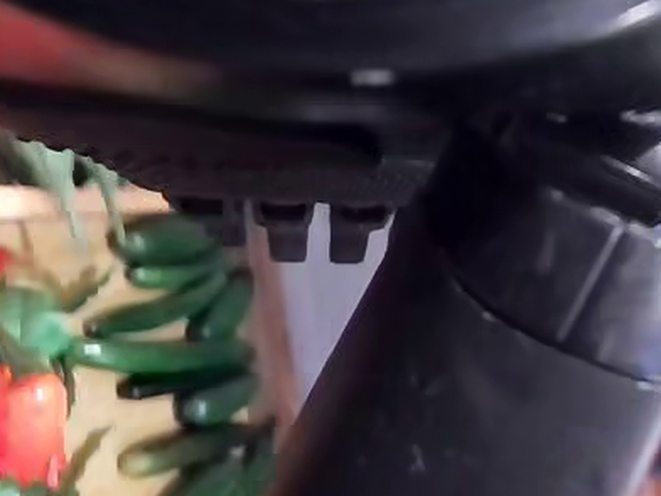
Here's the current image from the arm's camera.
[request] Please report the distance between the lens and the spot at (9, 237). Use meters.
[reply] 0.335 meters
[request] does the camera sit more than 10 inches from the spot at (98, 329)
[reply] Yes
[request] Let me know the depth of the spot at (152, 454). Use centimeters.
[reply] 45.5 centimeters
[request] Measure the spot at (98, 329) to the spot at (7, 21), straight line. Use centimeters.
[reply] 42.1 centimeters
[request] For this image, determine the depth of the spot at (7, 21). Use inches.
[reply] 1.8 inches
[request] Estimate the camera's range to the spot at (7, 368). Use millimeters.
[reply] 300 millimeters
